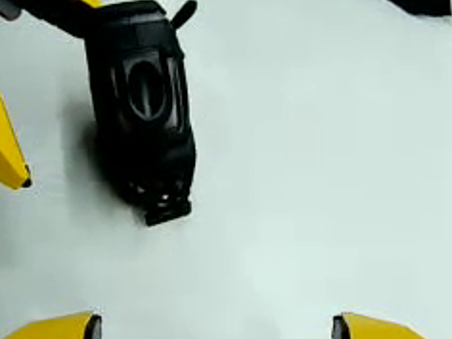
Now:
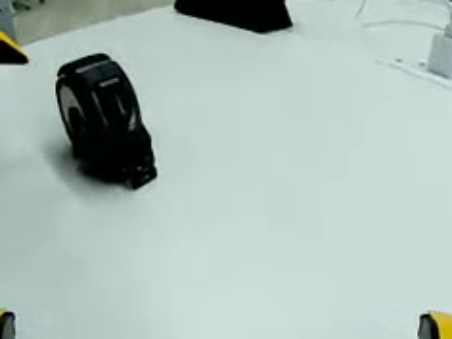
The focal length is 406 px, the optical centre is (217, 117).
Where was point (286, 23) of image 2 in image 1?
[444, 10]
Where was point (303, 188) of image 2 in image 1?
[398, 311]
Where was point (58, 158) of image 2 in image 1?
[76, 131]
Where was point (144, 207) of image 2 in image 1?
[149, 263]
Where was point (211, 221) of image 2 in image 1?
[235, 328]
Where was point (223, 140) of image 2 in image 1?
[313, 177]
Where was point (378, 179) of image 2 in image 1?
out of view
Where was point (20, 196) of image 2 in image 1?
hidden
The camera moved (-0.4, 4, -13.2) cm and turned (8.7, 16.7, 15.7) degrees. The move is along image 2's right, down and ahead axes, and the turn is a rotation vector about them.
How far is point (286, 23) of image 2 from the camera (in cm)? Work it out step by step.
In image 1: (444, 10)
Lens distortion: too large to triangulate
Depth ≈ 64.5 cm
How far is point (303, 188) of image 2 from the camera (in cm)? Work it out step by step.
In image 1: (398, 311)
Lens distortion: too large to triangulate
Depth ≈ 29.8 cm
